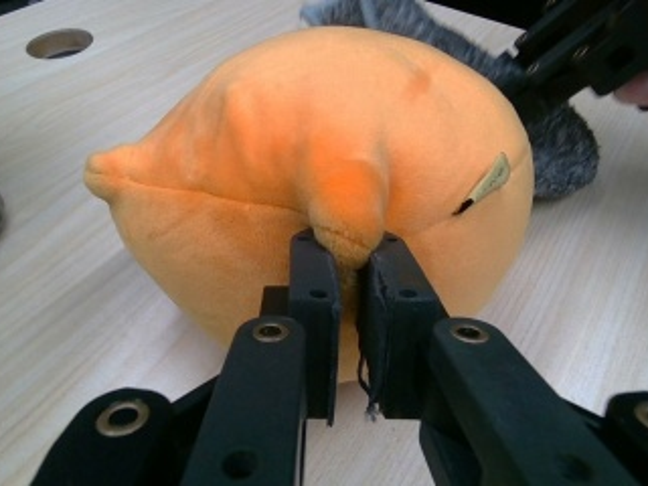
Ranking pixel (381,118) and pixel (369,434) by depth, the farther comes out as pixel (369,434).
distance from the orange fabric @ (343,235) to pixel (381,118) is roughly 3.0 centimeters
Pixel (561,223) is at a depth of 22.9 centimeters.
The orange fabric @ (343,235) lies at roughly 9.1 centimeters from the camera.
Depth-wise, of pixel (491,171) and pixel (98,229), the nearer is pixel (491,171).
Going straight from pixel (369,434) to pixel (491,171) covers 10.3 centimeters.
